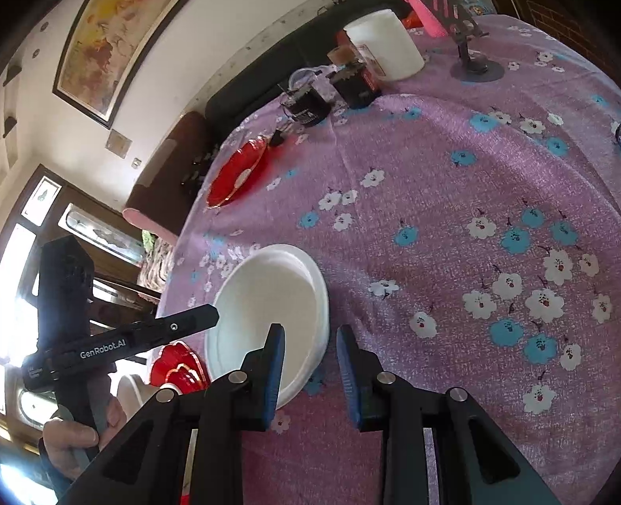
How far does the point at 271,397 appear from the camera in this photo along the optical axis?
72mm

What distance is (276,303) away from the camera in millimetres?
190

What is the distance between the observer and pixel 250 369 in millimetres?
82

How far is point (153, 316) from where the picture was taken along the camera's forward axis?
904mm

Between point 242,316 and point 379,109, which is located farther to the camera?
point 379,109

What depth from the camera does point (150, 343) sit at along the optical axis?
0.12m

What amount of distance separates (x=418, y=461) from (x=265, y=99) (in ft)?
5.37

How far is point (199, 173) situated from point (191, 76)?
86.4 centimetres

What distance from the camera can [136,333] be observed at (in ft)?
0.37

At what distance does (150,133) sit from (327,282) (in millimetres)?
2416

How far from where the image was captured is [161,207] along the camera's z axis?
1.22 m

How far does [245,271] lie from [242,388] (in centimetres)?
14.3

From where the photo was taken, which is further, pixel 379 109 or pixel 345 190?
pixel 379 109

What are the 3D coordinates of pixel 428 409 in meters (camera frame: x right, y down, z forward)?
(0.038, 0.049, 0.059)

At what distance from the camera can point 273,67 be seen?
3.705ft

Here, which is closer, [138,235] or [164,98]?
[164,98]

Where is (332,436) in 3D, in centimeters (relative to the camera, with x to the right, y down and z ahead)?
(1.6, 13.1, 13.6)

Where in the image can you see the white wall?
(47,129)
